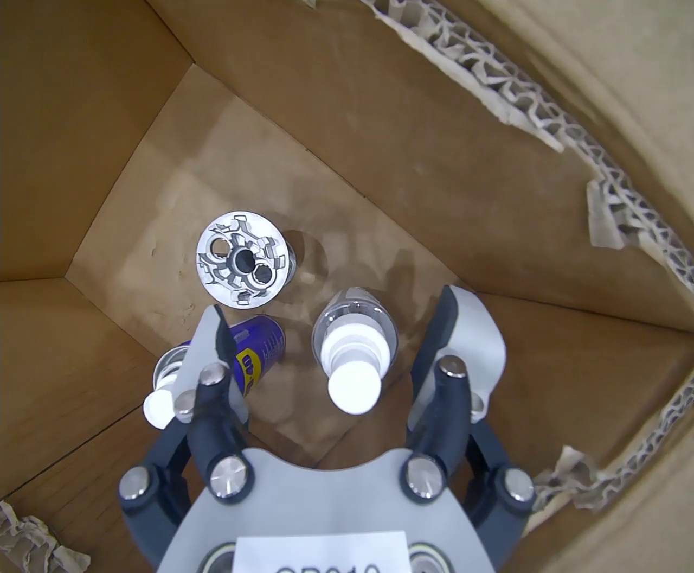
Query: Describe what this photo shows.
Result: A two-fingered gripper reaches down into a brown cardboard box with torn edges. Inside are a clear bottle with a white top, a blue and yellow can lying on its side, and a round, silvery metal part with holes in it.
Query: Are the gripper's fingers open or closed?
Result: Open
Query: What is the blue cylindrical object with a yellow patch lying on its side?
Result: A spray can
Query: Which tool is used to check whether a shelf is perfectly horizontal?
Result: A spirit level
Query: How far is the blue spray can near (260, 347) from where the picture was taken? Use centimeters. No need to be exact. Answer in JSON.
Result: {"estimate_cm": 18}
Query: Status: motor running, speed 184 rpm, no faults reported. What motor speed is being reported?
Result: The reported motor speed is 184 rpm.
